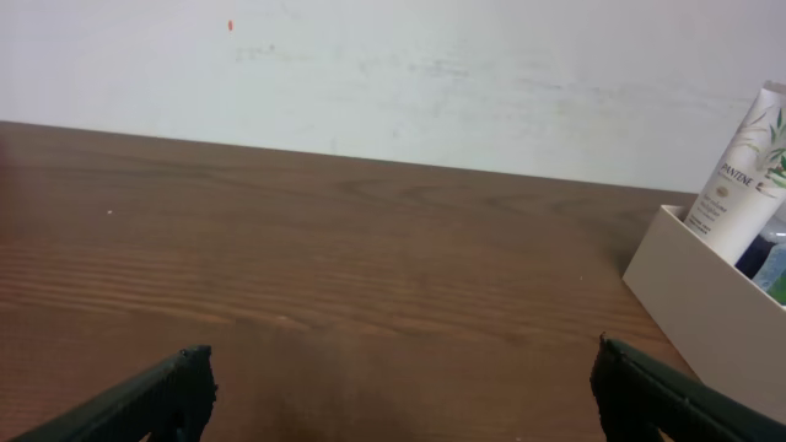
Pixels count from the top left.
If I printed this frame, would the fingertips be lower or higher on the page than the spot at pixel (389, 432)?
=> higher
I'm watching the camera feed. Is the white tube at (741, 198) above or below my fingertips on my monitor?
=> above
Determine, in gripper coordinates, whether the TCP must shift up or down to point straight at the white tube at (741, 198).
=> down
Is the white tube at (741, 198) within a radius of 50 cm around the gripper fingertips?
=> yes
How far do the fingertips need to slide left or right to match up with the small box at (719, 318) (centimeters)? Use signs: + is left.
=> -24.9
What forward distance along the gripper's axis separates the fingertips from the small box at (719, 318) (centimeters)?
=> 17.0
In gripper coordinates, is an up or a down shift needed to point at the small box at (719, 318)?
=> down
